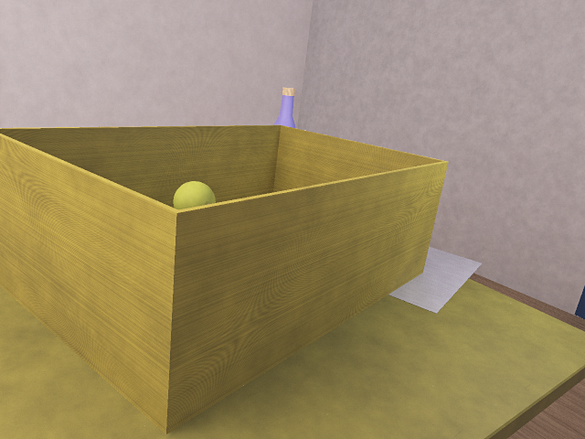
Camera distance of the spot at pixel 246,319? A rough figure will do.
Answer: Close to 477 millimetres.
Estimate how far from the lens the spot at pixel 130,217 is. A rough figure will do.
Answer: Approximately 406 millimetres.
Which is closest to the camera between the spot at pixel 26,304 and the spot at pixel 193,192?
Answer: The spot at pixel 26,304 is closer to the camera.
